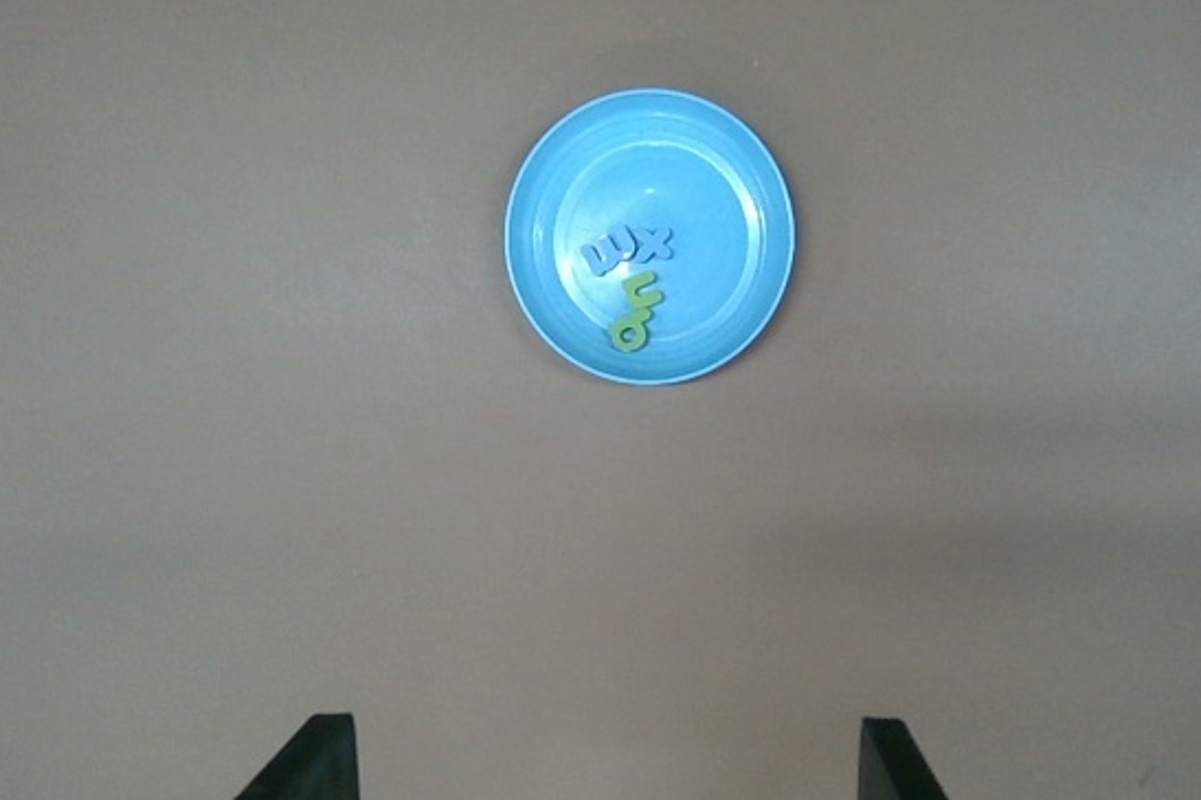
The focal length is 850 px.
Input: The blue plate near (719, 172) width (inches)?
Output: 7.9 in
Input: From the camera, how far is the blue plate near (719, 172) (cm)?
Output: 58.8 cm
